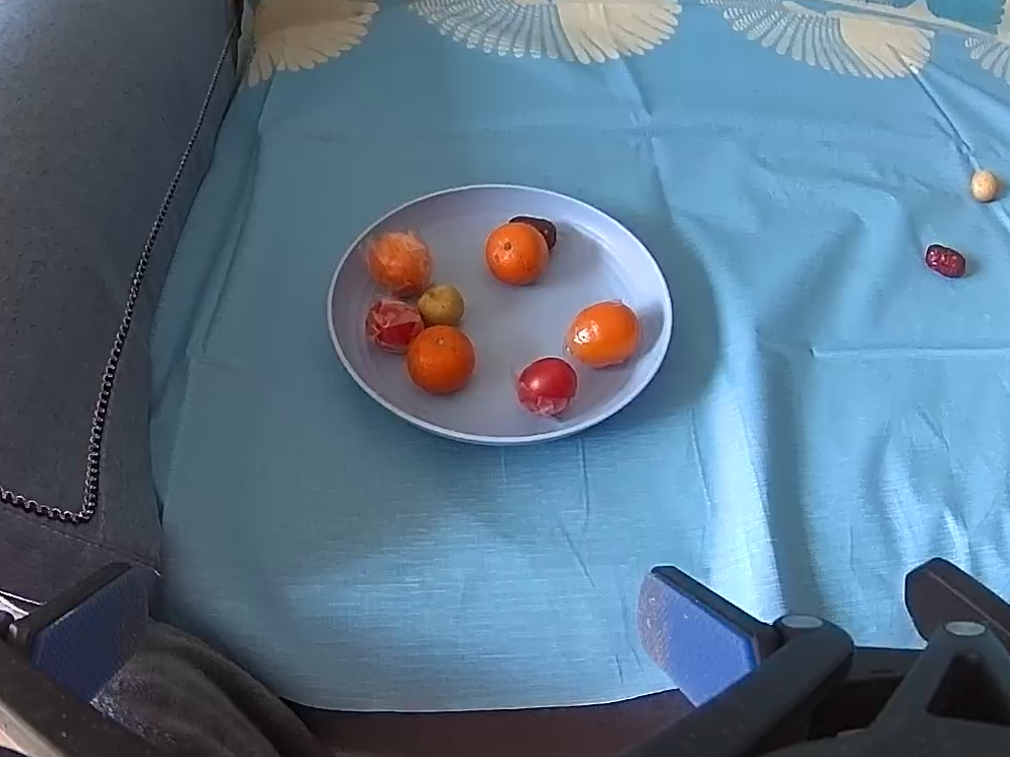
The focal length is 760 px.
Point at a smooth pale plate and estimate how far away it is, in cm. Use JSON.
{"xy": [597, 262], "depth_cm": 45.9}
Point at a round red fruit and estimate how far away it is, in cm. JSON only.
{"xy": [547, 386], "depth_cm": 38.7}
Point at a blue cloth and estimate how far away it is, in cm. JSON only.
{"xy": [851, 414], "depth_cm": 38.5}
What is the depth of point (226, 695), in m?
0.321
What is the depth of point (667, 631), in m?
0.124
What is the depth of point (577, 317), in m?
0.415
